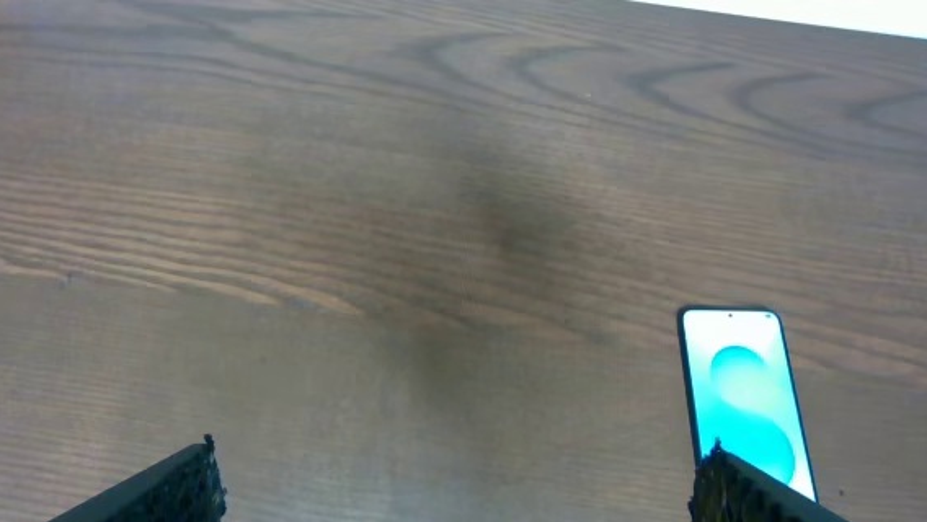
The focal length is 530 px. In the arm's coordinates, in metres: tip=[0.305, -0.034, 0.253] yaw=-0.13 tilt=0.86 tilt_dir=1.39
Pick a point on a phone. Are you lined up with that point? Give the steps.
Phone: pixel (741, 397)
Going straight down, the gripper lands at: (434, 507)
Offset right in the image ≈ 0.209 m
Offset up in the image ≈ 0.073 m
Image right, in the arm's axes = (cos(yaw), sin(yaw)) = (cos(-0.13), sin(-0.13)) = (0.992, -0.130)
Image up, in the arm's axes = (-sin(yaw), cos(yaw)) = (0.130, 0.992)
Move = offset right × image right + offset up × image up = 0.209 × (0.992, -0.130) + 0.073 × (0.130, 0.992) = (0.217, 0.045) m
Goal = tip + move = (0.305, -0.034) + (0.217, 0.045) = (0.522, 0.011) m
Length of the move = √(0.217² + 0.045²) = 0.222 m
Lined up (within 0.02 m)? 0.222 ≥ 0.02, so no
